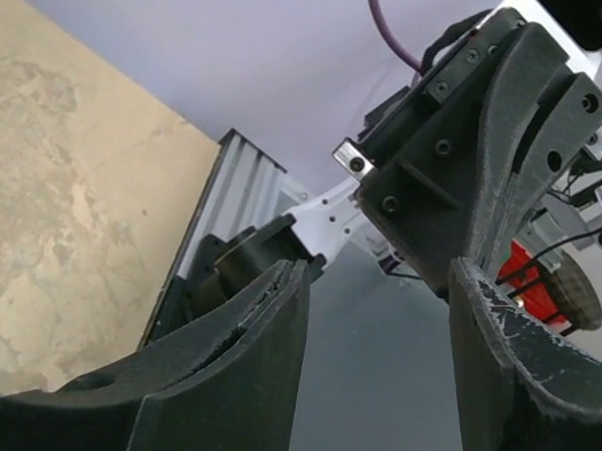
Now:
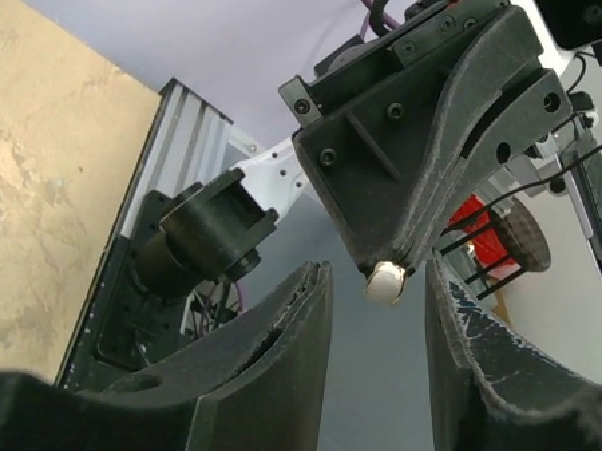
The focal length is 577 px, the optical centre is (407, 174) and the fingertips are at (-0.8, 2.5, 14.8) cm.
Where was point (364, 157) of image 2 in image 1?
[422, 199]
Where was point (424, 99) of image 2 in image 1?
[467, 131]
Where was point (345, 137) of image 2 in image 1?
[402, 183]
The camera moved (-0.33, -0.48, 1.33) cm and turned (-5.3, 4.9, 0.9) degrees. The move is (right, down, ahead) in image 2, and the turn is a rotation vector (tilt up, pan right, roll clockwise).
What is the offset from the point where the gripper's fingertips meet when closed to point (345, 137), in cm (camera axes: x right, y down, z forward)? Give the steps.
In image 1: (402, 183)
Lens distortion: small
Without the rotation = (402, 183) rotated by (5.3, -4.9, -0.9) degrees = (352, 130)
Parallax in x = 352 - 345 = 7 px, too small to triangulate
Depth by eye ~ 21.0 cm
Right of the camera = (x - centre x) * depth / focal length = (345 - 407) * 21.0 / 577 = -2.3 cm
Down from the camera = (y - centre y) * depth / focal length = (137 - 174) * 21.0 / 577 = -1.3 cm
Offset = (right, down, depth) - fingertips = (-2.3, -1.3, 21.0) - (-0.8, 2.5, 14.8) = (-1.5, -3.8, 6.2) cm
Between the fingers? no
